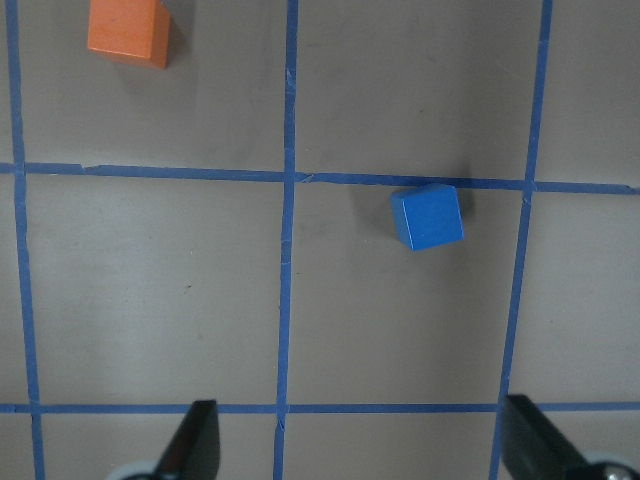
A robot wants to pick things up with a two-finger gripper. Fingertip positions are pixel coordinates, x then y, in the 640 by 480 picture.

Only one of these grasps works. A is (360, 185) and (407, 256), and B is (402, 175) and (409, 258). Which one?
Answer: B

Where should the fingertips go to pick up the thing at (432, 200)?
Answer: [[406, 175], [422, 256]]

